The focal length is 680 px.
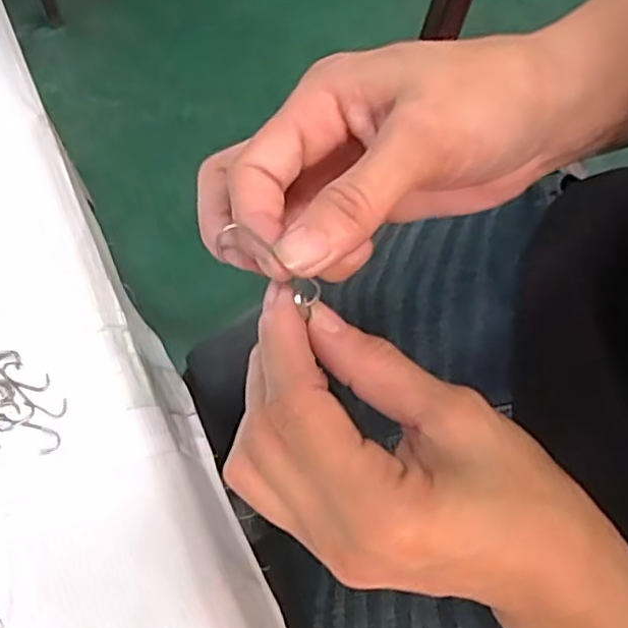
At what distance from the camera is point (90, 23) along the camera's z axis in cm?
135.2

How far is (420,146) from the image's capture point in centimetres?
20.4

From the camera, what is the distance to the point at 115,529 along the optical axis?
1.014 feet

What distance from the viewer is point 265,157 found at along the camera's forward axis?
221 millimetres

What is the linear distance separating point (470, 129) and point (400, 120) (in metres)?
0.020

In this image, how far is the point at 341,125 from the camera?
22.5cm

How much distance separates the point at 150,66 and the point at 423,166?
1293mm

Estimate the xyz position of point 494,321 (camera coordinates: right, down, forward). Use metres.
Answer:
(0.092, 0.005, 0.372)

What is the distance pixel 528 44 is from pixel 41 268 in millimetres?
254

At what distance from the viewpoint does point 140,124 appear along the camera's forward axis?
1289 millimetres

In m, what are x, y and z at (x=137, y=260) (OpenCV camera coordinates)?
(-0.296, -0.085, 1.110)

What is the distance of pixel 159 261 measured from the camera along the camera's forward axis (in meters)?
1.117

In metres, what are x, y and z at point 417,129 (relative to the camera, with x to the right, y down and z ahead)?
(0.028, -0.052, 0.204)

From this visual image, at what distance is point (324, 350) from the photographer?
220 mm

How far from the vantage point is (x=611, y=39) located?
249mm

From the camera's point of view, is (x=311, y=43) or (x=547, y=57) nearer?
(x=547, y=57)

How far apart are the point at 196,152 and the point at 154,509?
1.091 meters

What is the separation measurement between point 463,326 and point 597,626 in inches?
7.92
